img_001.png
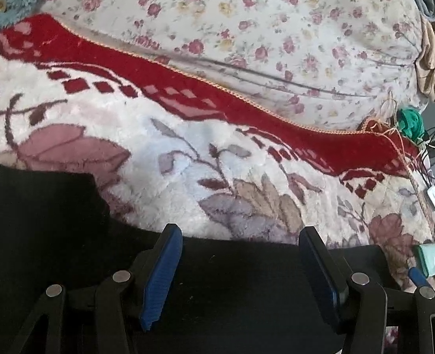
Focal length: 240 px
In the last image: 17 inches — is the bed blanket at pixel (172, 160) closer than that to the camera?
Yes.

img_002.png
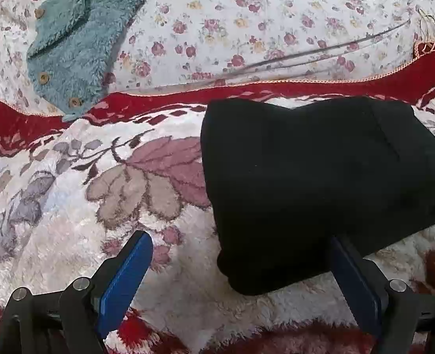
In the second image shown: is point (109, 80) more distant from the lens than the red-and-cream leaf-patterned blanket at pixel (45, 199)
Yes.

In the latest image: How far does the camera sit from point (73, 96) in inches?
Approx. 16.8 inches.

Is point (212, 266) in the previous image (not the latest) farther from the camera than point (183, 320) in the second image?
Yes.

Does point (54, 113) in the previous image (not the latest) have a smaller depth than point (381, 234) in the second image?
No.

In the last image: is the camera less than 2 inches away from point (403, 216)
No.

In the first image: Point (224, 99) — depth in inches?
Approx. 14.7 inches.

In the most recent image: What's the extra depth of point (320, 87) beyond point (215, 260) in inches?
Approx. 9.2 inches.

